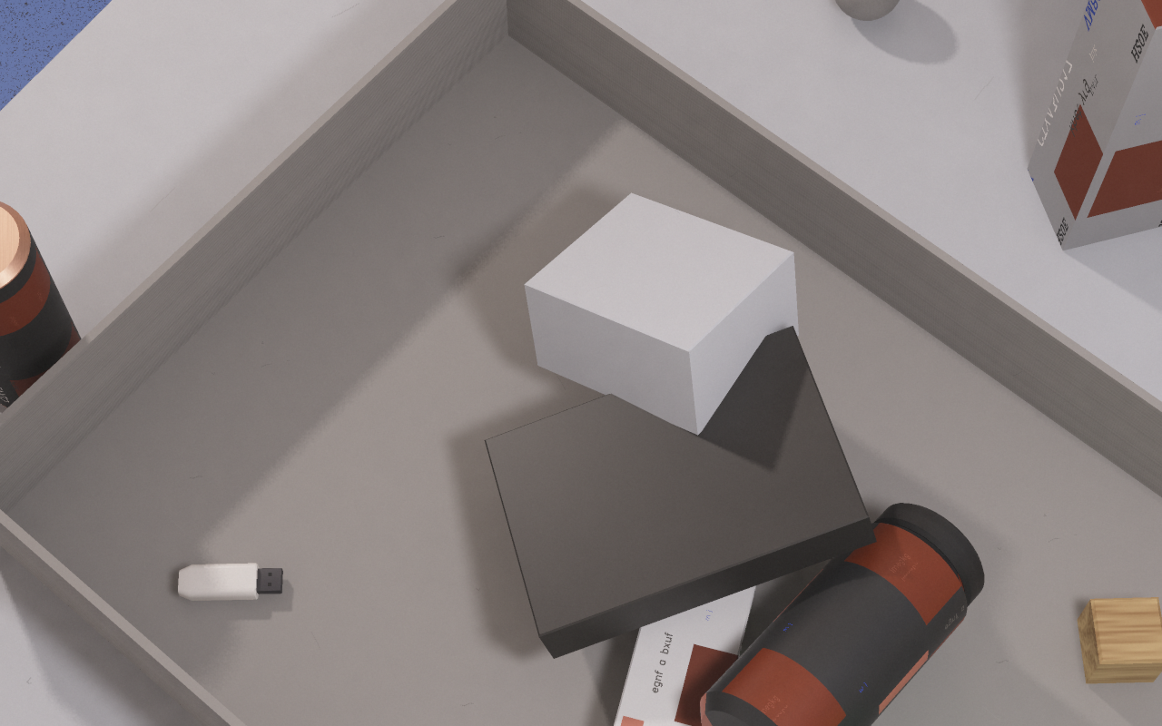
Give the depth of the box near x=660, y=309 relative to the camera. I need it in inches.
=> 37.9 inches
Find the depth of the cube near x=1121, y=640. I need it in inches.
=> 38.3 inches
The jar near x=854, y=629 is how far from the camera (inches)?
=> 36.1 inches
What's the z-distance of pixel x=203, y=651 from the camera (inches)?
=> 39.5 inches
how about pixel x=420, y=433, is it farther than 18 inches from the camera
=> Yes
